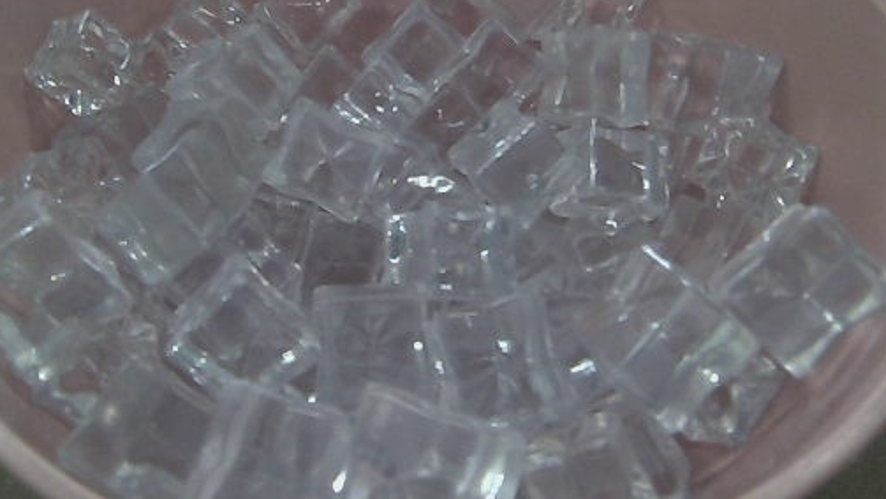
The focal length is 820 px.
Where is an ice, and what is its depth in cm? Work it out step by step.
Location: (802, 283)
Endpoints: (757, 334), (853, 241)
Span in the image = sqrt((853 - 757)^2 + (334 - 241)^2) = 134 px
Physical span: about 2.4 cm
Depth = focal length * physical span / span in the image = 820 * 2.4 / 134 = 14.7 cm
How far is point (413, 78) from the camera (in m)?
0.23
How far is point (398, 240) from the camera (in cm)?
19.2
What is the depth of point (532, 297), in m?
0.17
